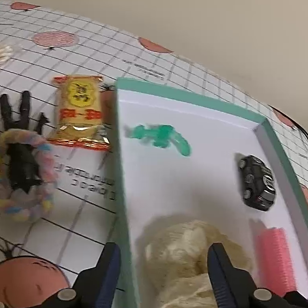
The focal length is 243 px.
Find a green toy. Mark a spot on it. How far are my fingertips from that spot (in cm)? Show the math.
Where the fingertips would meet: at (161, 250), depth ≈ 13.1 cm
Green toy: at (159, 135), depth ≈ 24.0 cm
Forward = object depth − fingertip depth = 24.0 − 13.1 = 10.9 cm
Right of the fingertips ≈ -0.2 cm
Down from the fingertips ≈ -8.7 cm
Straight-line distance = √(forward² + right² + down²) = √(10.9² + (-0.2)² + (-8.7)²) = 13.9 cm
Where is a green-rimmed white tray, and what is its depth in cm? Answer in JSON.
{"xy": [202, 179], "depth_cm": 24.9}
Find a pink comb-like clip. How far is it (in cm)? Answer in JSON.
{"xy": [276, 260], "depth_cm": 21.0}
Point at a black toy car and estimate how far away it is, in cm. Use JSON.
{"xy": [258, 177], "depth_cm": 25.2}
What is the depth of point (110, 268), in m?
0.09
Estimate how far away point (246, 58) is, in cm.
41.9
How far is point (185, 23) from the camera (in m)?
0.39
